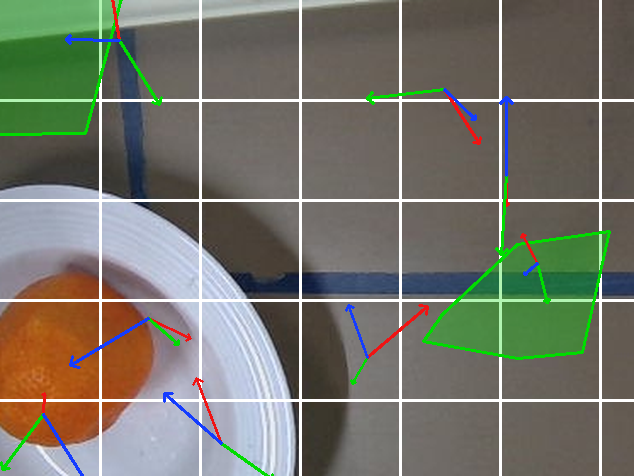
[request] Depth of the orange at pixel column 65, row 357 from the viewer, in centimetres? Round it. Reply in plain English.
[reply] Around 33 cm.
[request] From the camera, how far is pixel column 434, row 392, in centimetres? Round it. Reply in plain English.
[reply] It's 36 cm away.
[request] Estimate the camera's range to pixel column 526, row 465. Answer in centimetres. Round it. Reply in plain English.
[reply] Pixel column 526, row 465 sits about 35 cm away.
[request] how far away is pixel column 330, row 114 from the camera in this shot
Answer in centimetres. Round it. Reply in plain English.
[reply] About 35 cm from the camera.
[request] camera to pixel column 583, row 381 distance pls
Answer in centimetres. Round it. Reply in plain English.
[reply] Its depth is about 34 cm.
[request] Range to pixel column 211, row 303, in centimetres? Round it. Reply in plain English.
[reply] About 35 cm from the camera.
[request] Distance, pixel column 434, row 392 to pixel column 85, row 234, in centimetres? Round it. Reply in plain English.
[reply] Best guess: 17 cm.
